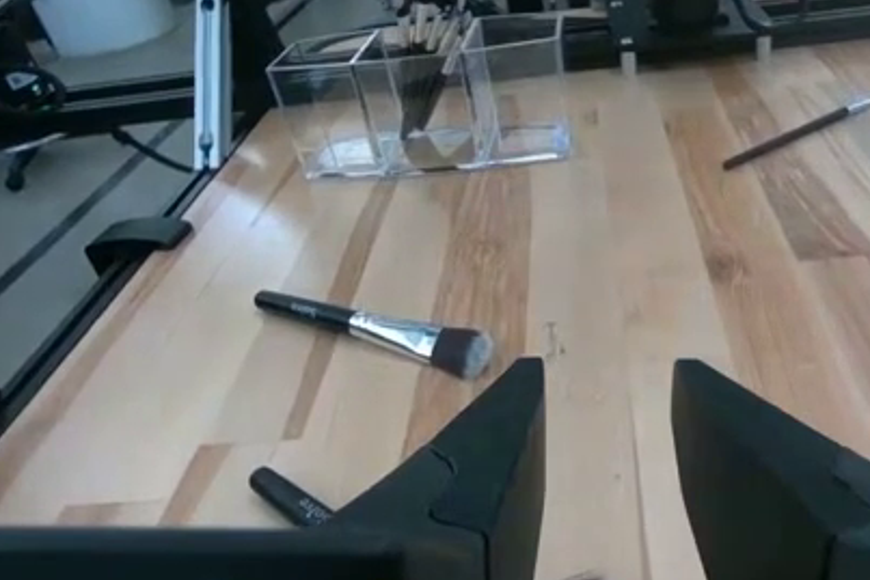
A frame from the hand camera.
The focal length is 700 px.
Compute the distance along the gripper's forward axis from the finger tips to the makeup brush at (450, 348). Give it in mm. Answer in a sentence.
Ignoring sideways offset, the makeup brush at (450, 348) is ahead of the fingertips along the tool axis by 171 mm.
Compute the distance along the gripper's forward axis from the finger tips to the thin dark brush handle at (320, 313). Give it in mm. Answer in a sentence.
Ignoring sideways offset, the thin dark brush handle at (320, 313) is ahead of the fingertips along the tool axis by 207 mm.
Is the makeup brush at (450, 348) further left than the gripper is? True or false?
True.
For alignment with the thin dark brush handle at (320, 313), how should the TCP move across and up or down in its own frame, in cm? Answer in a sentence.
Move the gripper 11.6 cm to the left and 8.4 cm down.
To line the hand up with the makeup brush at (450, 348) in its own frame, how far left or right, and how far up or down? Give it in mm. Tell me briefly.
Go 50 mm to the left and 84 mm down.
